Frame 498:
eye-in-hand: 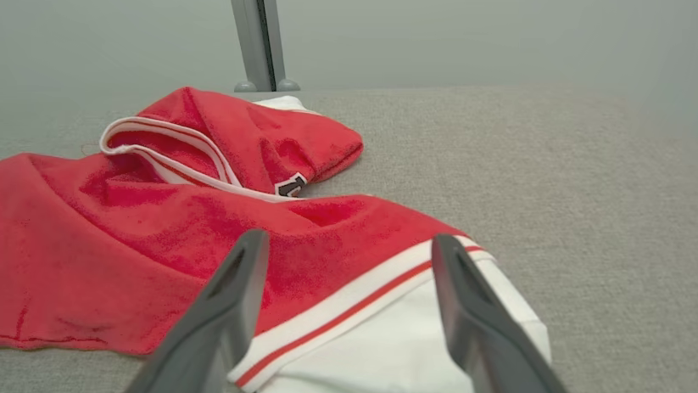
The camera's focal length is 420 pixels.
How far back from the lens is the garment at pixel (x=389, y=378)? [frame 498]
156 millimeters
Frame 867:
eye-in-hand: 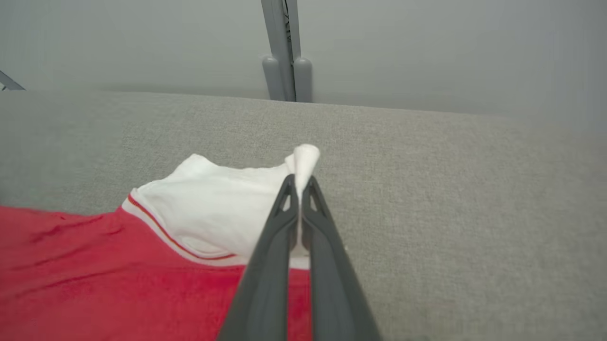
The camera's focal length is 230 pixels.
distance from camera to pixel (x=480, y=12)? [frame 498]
617 millimeters
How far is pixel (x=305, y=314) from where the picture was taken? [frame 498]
179 millimeters
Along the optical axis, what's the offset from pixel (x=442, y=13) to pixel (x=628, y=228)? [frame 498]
-376 millimeters
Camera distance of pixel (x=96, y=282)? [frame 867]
153 millimeters
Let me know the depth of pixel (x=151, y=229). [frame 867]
157 millimeters
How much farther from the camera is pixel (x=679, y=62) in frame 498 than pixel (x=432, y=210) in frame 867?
463 millimeters
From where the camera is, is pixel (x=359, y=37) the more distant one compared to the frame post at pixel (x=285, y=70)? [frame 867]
No
